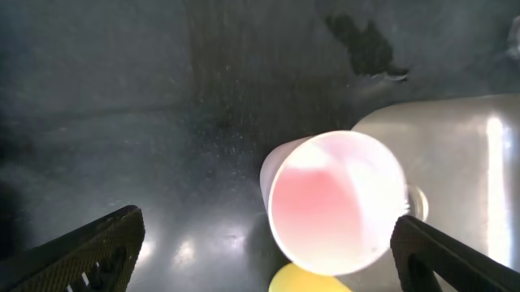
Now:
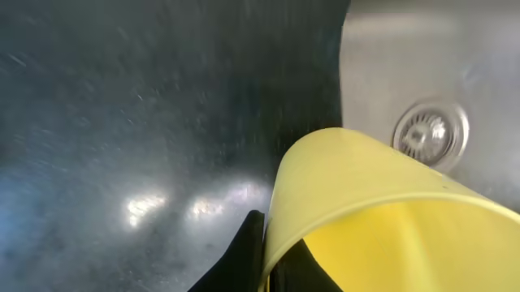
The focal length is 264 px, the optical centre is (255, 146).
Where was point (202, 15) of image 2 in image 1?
[231, 170]
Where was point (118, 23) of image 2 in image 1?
[177, 178]
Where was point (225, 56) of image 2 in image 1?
[245, 194]
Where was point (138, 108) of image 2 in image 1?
[185, 231]
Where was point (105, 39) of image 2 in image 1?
[167, 188]
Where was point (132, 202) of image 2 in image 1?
out of view
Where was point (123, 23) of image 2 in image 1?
[180, 178]
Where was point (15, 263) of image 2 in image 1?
out of view
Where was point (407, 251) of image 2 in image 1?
out of view
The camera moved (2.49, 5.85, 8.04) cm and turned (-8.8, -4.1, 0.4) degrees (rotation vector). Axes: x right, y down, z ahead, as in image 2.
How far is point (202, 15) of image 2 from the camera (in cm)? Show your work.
In image 1: (231, 170)
Lens distortion: small
Without the rotation = (231, 170) rotated by (8.8, 4.1, -0.4) degrees = (250, 129)
Disparity in y = 129 - 15 = 114 px
Pixels from centre = 129 - 146 = -17 px
Depth = (focal length × move down - pixels from centre × move ahead) / disparity = (264 × 5.85 - (-17) × 8.04) / 114 = (1544.4 - (-136.68)) / 114 = 1681.08 / 114 = 14.7 cm
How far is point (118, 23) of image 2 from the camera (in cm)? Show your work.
In image 1: (177, 178)
Lens distortion: small
Without the rotation = (177, 178) rotated by (8.8, 4.1, -0.4) degrees = (198, 138)
Disparity in y = 138 - 23 = 115 px
Pixels from centre = 138 - 146 = -8 px
Depth = (focal length × move down - pixels from centre × move ahead) / disparity = (264 × 5.85 - (-8) × 8.04) / 115 = (1544.4 - (-64.32)) / 115 = 1608.72 / 115 = 14.0 cm
